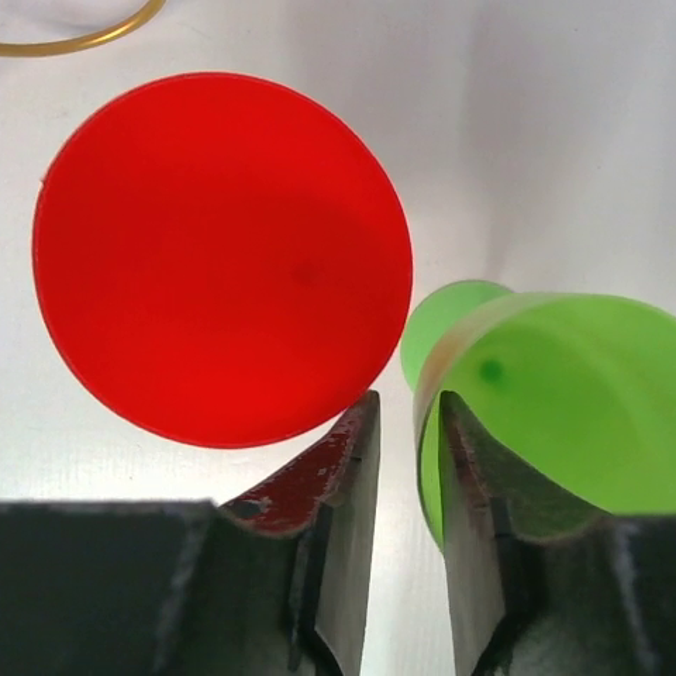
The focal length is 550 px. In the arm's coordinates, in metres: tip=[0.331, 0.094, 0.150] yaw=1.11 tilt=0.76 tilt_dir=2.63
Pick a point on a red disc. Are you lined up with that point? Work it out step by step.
Red disc: pixel (223, 264)
Where the gripper would land if lowered straight down: (393, 332)
Gap right in the image ≈ -0.044 m
Gap up in the image ≈ 0.036 m
Image right, in the arm's axes = (cos(yaw), sin(yaw)) = (cos(1.11), sin(1.11)) = (0.445, 0.896)
Image up, in the arm's axes = (-sin(yaw), cos(yaw)) = (-0.896, 0.445)
Move = gap right × image right + gap up × image up = -0.044 × (0.445, 0.896) + 0.036 × (-0.896, 0.445) = (-0.052, -0.023) m
Goal = tip + move = (0.331, 0.094) + (-0.052, -0.023) = (0.279, 0.071) m
Length of the move = √((-0.052)² + (-0.023)²) = 0.057 m
Lined up (within 0.02 m)? 0.057 ≥ 0.02, so no
